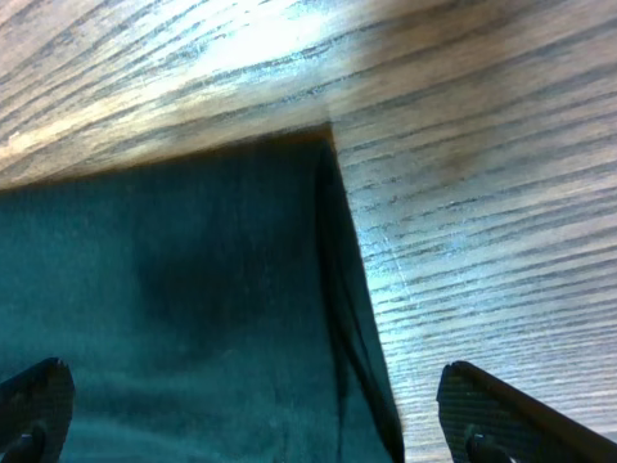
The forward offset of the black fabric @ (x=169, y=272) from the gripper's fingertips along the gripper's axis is 4.8 centimeters.
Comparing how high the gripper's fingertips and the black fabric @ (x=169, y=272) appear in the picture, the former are lower.
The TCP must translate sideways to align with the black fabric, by 2.9 centimeters to the left.
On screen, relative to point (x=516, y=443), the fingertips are higher.
